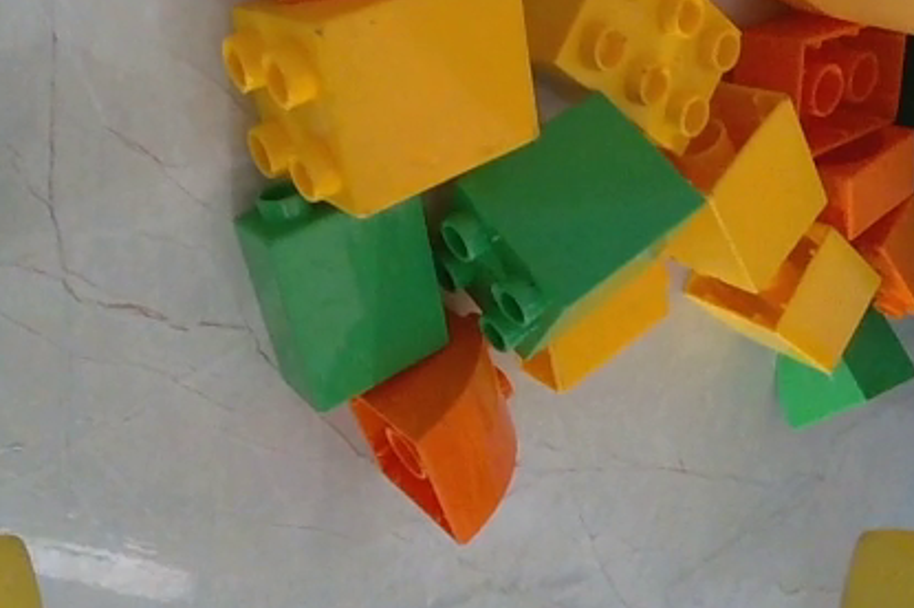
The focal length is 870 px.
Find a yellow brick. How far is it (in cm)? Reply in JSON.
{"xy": [617, 23], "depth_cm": 17.4}
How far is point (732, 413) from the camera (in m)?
0.28
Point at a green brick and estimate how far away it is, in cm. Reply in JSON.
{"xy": [349, 294], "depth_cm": 16.0}
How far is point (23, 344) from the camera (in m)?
0.14
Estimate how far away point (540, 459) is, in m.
0.23
